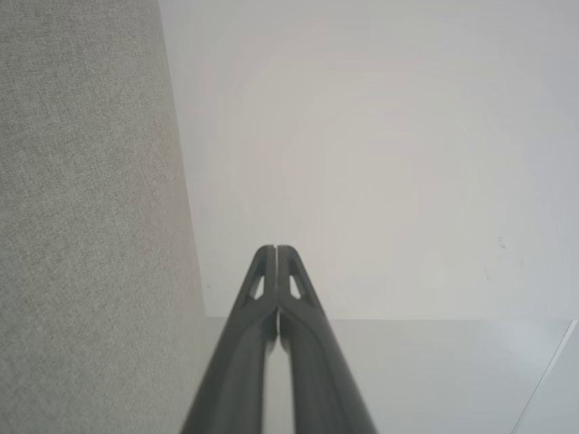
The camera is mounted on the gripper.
(1) What distance is the surface at column 415, row 89 from the camera at? I need it in mm. A rough figure will do.
Solution: Roughly 533 mm from the viewpoint.
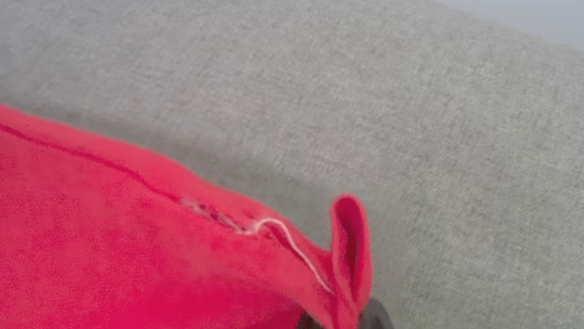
(2) What distance is the surface at column 38, row 309 from the camera at? I need it in mm. A rough figure will do.
Solution: Roughly 166 mm from the viewpoint.
